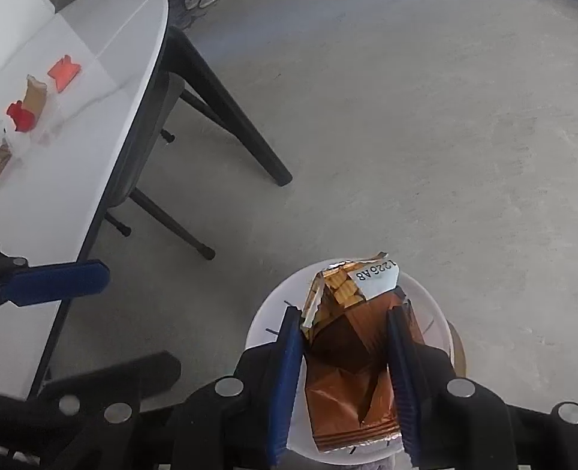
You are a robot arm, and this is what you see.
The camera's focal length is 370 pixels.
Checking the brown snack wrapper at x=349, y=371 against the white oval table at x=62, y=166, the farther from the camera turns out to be the white oval table.
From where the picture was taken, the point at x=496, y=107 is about 40.9 in away.
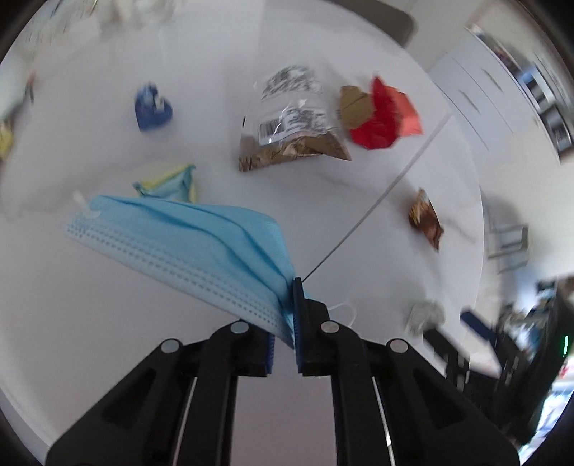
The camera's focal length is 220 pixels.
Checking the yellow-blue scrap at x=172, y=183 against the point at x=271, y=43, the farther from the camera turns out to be the point at x=271, y=43.
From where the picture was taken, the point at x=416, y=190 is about 8.5 in away.
